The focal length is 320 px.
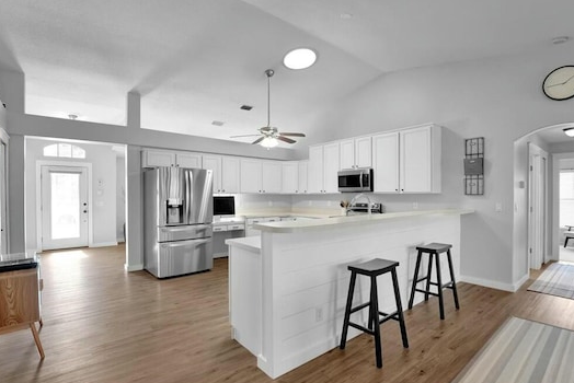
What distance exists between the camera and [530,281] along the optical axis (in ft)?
15.0

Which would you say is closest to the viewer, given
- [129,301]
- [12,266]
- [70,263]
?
[12,266]

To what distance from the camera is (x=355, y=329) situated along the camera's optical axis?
9.39ft

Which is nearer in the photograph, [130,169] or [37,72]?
[37,72]

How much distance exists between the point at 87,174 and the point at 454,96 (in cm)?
811

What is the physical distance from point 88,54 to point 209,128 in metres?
3.04

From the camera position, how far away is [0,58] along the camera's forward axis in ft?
13.6

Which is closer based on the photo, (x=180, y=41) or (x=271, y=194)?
(x=180, y=41)

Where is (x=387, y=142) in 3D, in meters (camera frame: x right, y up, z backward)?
(1.62, 0.78, -5.11)

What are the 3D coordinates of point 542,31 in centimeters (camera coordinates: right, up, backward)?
(281, 176, -347)

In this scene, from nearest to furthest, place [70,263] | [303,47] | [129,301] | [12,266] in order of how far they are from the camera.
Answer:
[12,266], [129,301], [303,47], [70,263]

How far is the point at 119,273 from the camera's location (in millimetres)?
5305

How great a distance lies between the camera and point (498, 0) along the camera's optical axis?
304cm

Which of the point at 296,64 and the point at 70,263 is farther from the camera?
the point at 70,263

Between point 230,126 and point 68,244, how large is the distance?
4.89m

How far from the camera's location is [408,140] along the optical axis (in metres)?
4.85

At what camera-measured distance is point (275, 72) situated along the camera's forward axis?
202 inches

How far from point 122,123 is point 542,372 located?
769cm

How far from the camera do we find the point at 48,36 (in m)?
3.72

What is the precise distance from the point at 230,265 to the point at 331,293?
0.92 meters

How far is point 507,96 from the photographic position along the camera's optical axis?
166 inches

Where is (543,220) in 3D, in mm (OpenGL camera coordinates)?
(4595, -519, -5619)

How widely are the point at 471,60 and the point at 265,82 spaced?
10.2 ft
